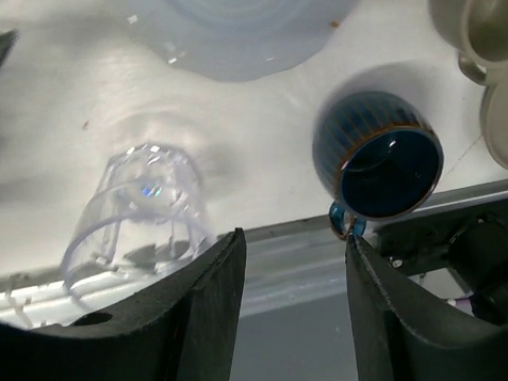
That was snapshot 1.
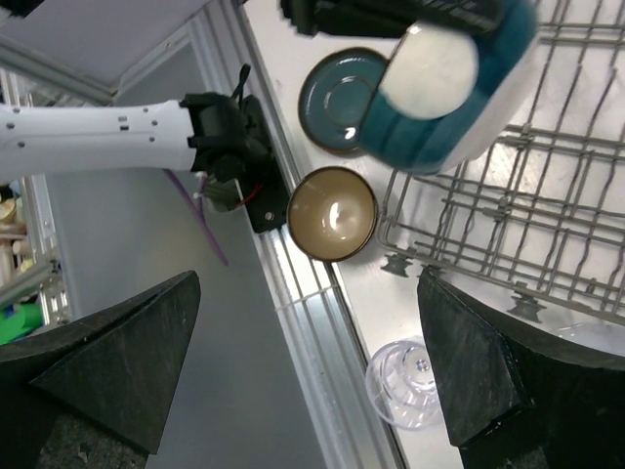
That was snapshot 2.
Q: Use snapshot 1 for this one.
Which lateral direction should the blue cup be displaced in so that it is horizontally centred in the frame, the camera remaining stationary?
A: Left
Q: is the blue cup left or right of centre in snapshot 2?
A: Right
